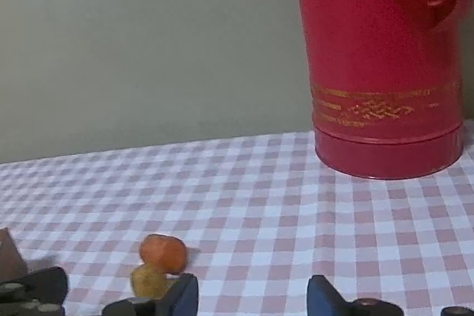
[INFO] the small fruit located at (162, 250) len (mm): 36
